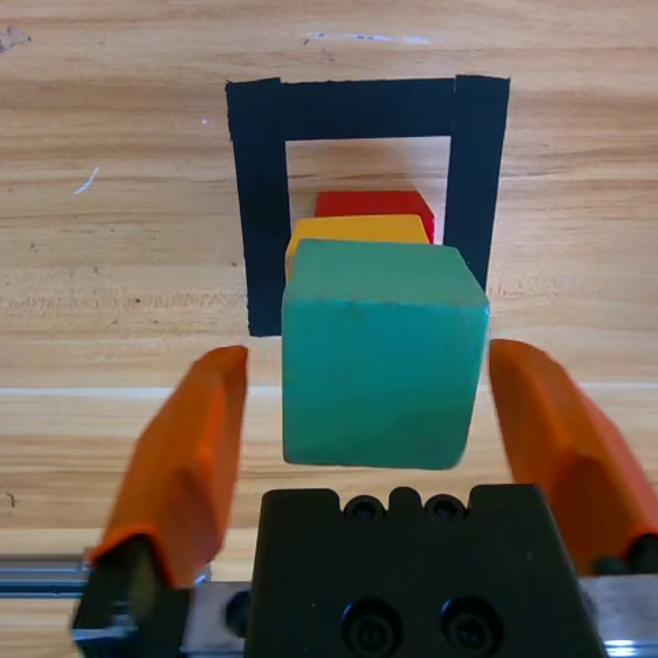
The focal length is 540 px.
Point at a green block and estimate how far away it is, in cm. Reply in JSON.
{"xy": [385, 318], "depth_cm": 10.4}
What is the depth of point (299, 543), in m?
0.072
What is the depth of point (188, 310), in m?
0.235
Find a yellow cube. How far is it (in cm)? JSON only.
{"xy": [355, 226], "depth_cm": 17.0}
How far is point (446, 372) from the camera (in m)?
0.108
